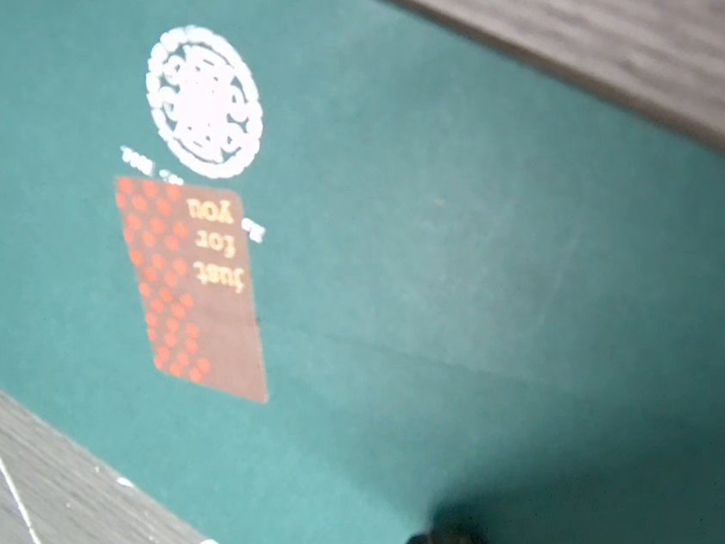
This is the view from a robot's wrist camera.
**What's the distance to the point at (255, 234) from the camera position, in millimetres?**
Its depth is about 91 mm.

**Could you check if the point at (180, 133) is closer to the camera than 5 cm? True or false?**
False

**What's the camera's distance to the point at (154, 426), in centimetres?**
12.6 cm or so.

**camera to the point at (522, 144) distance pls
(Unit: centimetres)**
It's roughly 6.4 cm from the lens.

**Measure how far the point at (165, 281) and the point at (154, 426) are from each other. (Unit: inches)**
1.3 in or so.

